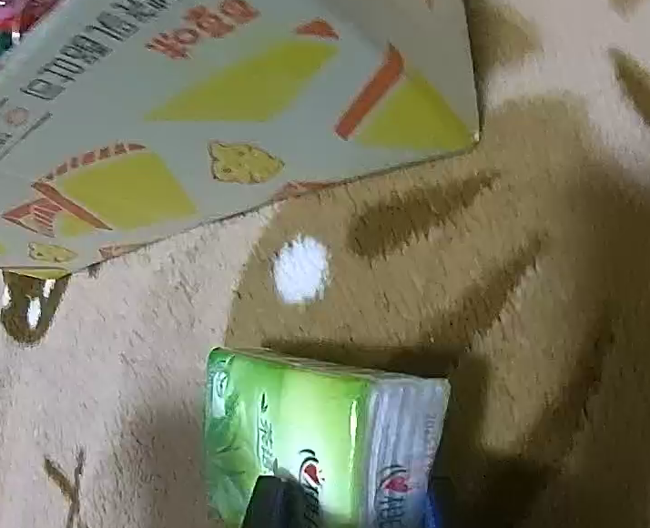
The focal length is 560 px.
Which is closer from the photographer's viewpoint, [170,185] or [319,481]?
[319,481]

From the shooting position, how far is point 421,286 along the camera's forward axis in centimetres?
15.4

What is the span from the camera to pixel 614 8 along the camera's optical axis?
13.7cm

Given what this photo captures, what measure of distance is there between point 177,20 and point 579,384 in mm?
118

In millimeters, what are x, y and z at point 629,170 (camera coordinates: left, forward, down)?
(-75, 125, -26)

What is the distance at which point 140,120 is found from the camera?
137mm

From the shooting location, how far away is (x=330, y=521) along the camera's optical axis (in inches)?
4.14

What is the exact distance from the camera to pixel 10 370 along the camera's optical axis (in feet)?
0.969

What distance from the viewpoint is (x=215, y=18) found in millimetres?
102

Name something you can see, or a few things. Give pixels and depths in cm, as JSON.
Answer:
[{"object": "green tissue pack", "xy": [305, 448], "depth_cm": 11.3}]

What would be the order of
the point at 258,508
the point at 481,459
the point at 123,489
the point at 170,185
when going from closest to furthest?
the point at 258,508, the point at 481,459, the point at 170,185, the point at 123,489

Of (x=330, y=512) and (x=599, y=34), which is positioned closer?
(x=330, y=512)

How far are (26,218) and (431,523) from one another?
181 mm

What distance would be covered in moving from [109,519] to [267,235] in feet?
0.451

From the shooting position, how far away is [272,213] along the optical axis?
0.196 meters

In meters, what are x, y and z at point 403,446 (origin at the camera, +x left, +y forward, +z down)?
(-0.015, 0.105, 0.035)

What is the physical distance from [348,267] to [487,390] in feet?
0.191

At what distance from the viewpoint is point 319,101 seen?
133 mm
